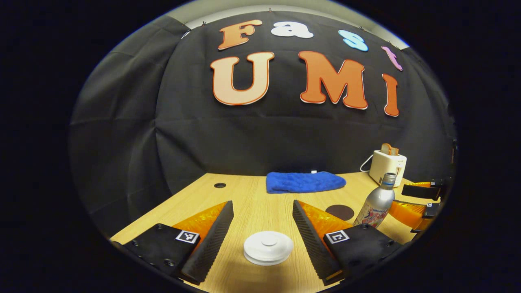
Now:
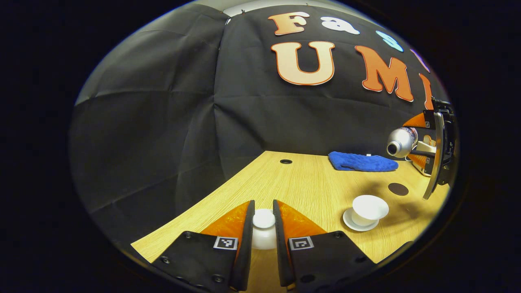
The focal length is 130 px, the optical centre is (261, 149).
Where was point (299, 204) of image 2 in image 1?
hidden
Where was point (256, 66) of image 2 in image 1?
[194, 87]
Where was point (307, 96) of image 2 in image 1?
[240, 116]
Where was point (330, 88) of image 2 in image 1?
[264, 105]
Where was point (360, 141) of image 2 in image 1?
[302, 159]
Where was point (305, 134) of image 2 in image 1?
[241, 156]
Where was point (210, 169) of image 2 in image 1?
[156, 191]
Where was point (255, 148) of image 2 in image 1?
[195, 170]
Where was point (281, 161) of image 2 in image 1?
[215, 185]
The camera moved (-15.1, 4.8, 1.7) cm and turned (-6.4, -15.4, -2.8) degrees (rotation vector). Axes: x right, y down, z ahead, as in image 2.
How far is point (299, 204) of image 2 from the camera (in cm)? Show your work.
Match in image 1: hidden, so can't triangulate
Depth ≈ 27.0 cm
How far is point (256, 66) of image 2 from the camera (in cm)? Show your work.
Match in image 1: (194, 87)
Lens distortion: too large to triangulate
Depth ≈ 53.5 cm
